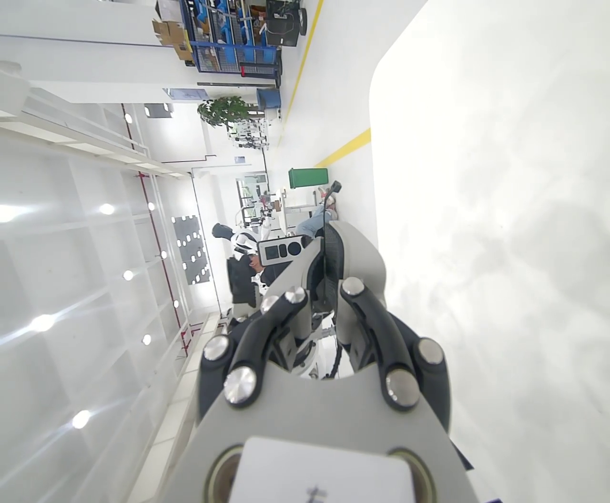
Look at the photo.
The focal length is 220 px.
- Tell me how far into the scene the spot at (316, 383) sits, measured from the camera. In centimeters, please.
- The camera is 6.1 cm from the spot at (316, 383).
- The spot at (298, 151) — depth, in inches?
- 148.6 in.
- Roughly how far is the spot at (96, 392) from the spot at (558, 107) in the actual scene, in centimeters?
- I'd say 596.6 cm.
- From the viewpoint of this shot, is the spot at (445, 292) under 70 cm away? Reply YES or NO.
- YES.
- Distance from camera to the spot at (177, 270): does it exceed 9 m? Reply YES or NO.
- NO.
